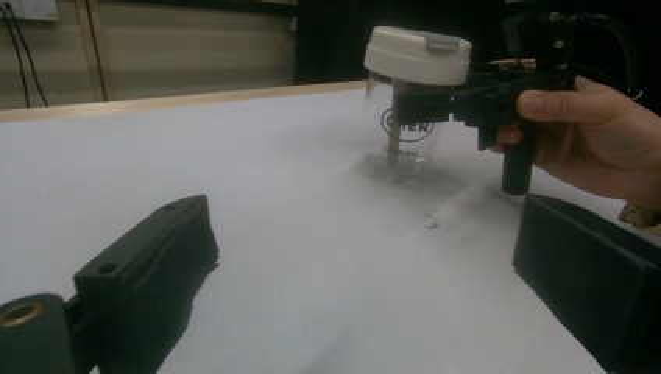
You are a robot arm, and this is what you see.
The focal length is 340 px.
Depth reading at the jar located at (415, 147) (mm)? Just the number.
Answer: 283
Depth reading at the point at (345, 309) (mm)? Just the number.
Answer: 183
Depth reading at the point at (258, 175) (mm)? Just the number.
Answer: 291
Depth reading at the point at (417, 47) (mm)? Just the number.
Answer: 244
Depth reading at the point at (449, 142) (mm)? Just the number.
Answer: 430
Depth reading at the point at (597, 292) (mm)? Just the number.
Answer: 69
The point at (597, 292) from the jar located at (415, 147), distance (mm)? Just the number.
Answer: 222
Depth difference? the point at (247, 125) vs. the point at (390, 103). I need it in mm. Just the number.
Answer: 111
